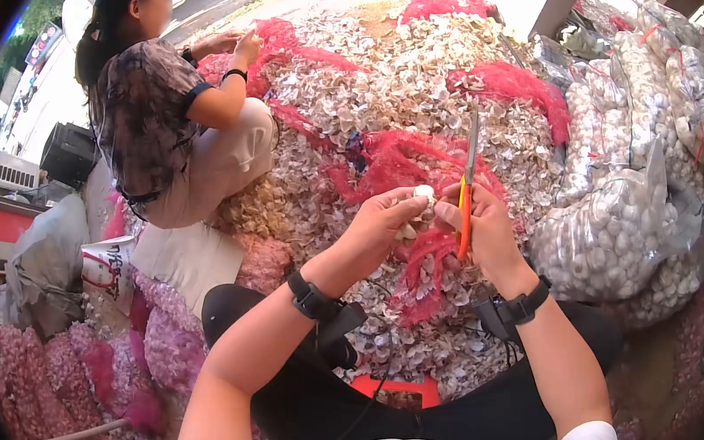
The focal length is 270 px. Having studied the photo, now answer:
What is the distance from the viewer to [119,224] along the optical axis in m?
0.90

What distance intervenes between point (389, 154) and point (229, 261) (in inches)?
22.01

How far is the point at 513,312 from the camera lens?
0.27 m

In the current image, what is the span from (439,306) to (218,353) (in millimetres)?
608

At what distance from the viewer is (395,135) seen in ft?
2.36

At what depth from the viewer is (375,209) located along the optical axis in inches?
13.33

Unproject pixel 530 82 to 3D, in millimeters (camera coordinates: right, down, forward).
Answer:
(729, -600, 852)

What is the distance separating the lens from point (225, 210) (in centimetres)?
83.5

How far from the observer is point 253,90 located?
927mm

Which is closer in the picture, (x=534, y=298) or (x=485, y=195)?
(x=534, y=298)

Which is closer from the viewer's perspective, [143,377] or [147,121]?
[147,121]

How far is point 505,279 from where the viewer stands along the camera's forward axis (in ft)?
0.92

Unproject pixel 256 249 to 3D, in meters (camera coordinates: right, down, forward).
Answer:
(-0.290, 0.085, 0.784)

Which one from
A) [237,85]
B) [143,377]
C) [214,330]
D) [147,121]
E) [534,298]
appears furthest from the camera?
[143,377]

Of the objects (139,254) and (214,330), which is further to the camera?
(139,254)

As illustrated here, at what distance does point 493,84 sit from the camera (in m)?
0.81

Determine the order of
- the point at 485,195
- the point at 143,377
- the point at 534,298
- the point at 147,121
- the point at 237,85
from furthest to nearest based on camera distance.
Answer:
the point at 143,377, the point at 237,85, the point at 147,121, the point at 485,195, the point at 534,298

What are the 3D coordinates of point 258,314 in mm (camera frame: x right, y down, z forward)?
(-115, 113, 304)

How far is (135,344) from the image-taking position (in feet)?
2.48

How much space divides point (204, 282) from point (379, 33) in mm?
1222

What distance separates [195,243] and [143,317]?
1.454ft

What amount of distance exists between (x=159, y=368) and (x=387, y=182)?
1082 mm

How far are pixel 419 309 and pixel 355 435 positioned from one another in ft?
1.37
